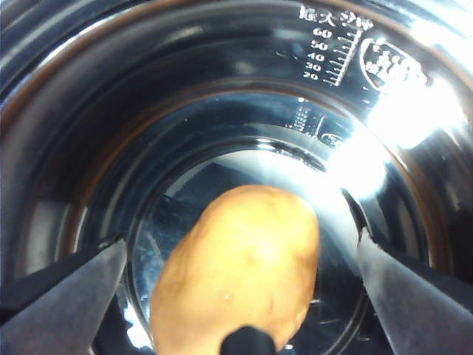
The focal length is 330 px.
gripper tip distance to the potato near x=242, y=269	2.1 cm
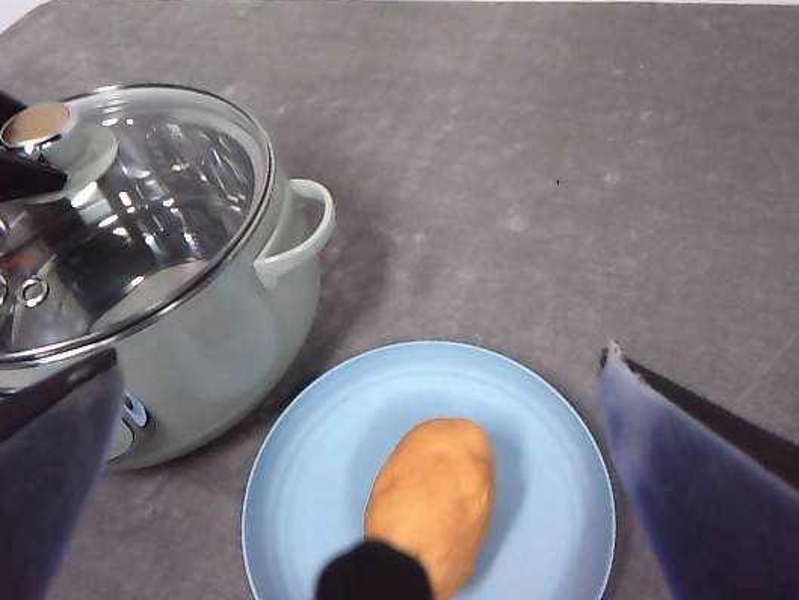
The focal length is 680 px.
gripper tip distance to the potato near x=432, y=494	22.8 cm
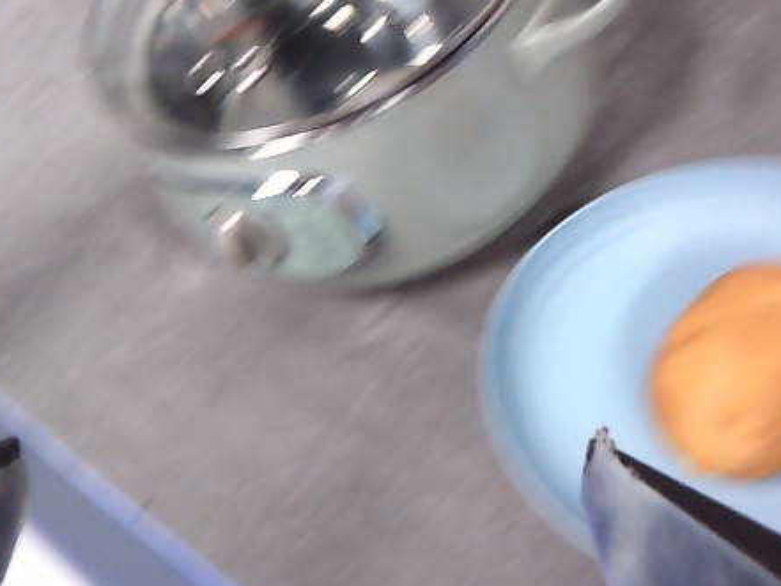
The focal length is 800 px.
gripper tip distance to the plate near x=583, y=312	28.3 cm
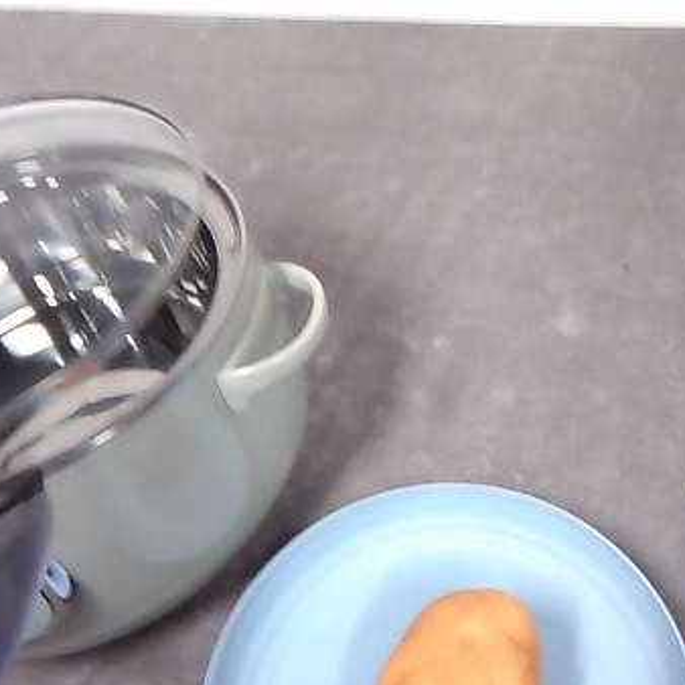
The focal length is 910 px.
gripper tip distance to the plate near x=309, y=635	30.6 cm
